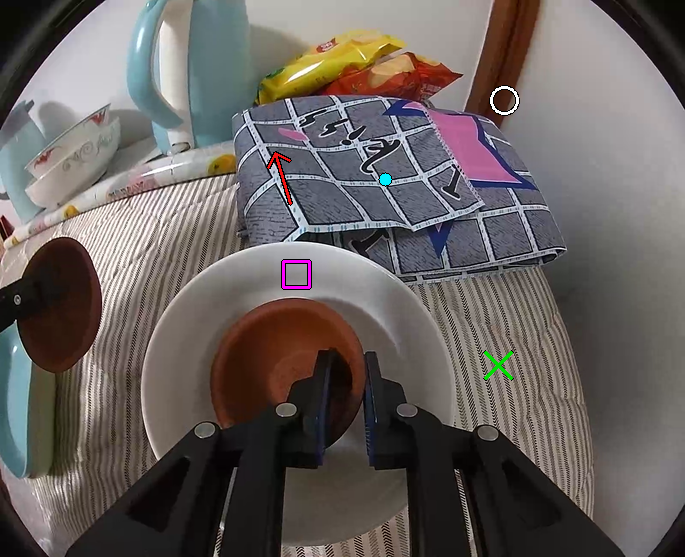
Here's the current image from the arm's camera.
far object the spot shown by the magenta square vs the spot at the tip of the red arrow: The spot at the tip of the red arrow.
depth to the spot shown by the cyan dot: 18.1 cm.
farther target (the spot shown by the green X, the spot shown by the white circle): The spot shown by the white circle.
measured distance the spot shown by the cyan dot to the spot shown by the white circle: 36.0 cm.
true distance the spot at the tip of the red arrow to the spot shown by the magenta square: 8.9 cm.
